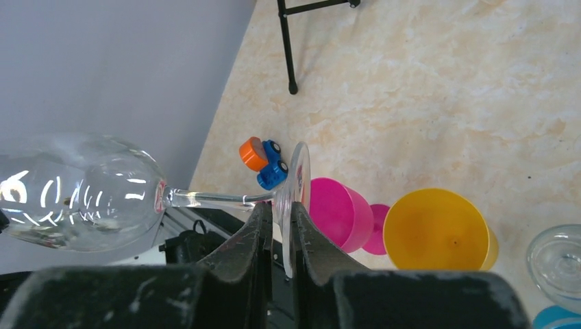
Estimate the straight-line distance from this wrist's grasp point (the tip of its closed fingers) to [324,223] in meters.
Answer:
0.18

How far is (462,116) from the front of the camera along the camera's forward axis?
1.345ft

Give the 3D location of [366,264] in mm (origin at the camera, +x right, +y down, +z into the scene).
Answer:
(113, 147, 442)

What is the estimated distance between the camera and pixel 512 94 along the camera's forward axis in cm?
37.9

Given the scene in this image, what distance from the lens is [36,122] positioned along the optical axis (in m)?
0.57

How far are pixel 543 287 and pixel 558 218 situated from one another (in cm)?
13.4

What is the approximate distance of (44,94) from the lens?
56.5cm

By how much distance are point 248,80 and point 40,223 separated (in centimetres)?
62.2

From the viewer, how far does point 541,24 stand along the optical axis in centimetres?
37.9

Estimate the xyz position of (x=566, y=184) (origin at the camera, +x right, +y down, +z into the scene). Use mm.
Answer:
(307, 20, 326)

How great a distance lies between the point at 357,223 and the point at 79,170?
23.5 centimetres

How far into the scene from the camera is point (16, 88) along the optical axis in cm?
53.5

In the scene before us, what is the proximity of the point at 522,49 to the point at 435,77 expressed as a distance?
4.21 inches

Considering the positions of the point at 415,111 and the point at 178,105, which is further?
the point at 178,105

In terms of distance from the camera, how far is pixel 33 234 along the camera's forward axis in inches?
6.15

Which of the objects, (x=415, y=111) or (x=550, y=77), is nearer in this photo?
(x=550, y=77)

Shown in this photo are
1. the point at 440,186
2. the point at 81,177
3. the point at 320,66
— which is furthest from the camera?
the point at 320,66

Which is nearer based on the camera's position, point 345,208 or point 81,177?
point 81,177

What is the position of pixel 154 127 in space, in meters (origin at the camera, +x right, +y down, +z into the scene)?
(-0.338, -0.098, 0.731)

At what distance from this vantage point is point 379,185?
0.46m

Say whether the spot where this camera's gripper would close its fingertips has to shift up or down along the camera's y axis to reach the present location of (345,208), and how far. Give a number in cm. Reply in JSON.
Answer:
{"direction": "down", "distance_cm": 2.2}

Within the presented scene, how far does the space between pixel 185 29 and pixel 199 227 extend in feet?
1.59

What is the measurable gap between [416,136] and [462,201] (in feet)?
0.71

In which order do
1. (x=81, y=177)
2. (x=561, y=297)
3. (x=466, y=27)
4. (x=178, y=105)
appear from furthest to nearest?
1. (x=178, y=105)
2. (x=466, y=27)
3. (x=561, y=297)
4. (x=81, y=177)

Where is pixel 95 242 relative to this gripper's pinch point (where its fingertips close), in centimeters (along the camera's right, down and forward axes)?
(-10.4, 2.2, 1.3)

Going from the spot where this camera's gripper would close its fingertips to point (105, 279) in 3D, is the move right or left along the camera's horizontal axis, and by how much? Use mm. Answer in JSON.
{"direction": "left", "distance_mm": 17}

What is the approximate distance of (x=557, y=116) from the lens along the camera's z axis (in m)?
0.35
